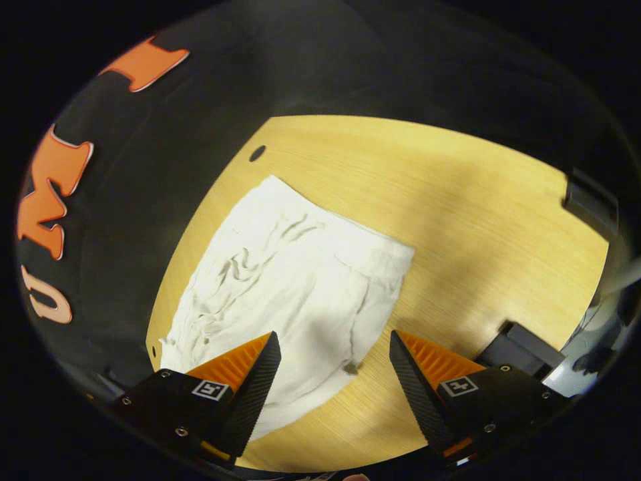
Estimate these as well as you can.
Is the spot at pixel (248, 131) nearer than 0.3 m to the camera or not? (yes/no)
No

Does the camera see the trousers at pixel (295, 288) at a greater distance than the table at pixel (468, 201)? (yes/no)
Yes

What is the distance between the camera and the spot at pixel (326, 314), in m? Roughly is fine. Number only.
0.21

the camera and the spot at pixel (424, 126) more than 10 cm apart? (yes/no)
Yes

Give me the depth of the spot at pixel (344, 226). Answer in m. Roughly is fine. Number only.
0.25

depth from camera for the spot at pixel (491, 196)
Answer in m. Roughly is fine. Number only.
0.16

